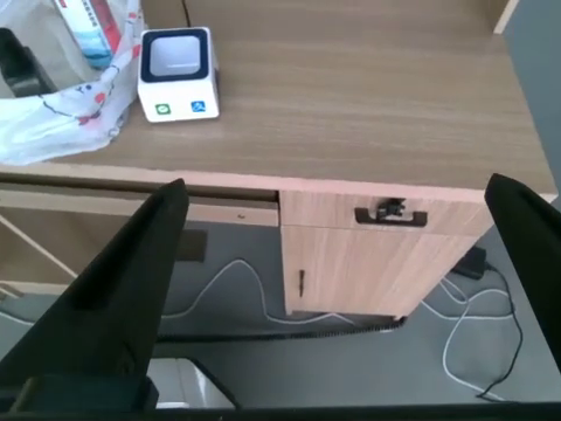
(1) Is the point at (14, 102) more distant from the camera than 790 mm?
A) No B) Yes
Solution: A
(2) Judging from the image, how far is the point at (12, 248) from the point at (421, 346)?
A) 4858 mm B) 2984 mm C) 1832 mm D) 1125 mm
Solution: D
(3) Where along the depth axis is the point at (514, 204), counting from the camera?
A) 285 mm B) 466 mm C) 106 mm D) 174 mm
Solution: C
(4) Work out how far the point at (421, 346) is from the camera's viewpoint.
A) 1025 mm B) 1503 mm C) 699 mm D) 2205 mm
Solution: A
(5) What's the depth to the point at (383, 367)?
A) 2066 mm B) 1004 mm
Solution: B
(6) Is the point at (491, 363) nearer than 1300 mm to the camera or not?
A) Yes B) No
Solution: A
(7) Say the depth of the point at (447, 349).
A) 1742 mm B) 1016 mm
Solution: B
